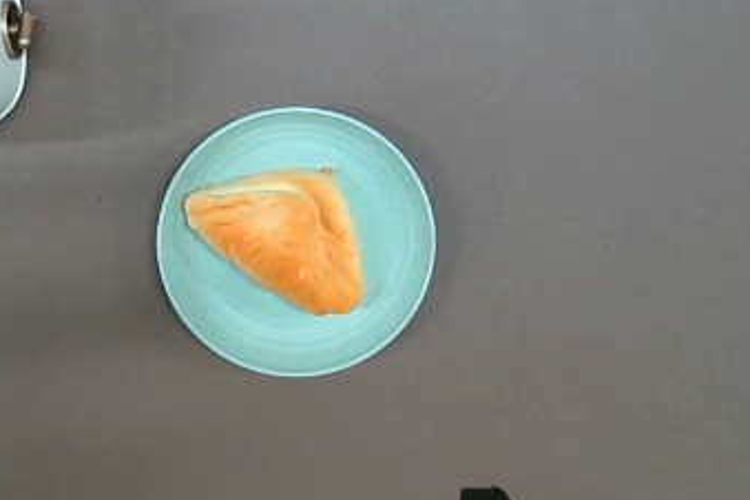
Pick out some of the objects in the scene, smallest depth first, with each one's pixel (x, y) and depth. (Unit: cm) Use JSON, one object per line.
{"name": "bread slice", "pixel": [293, 233], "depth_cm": 58.5}
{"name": "light green plate", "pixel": [233, 317], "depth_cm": 63.4}

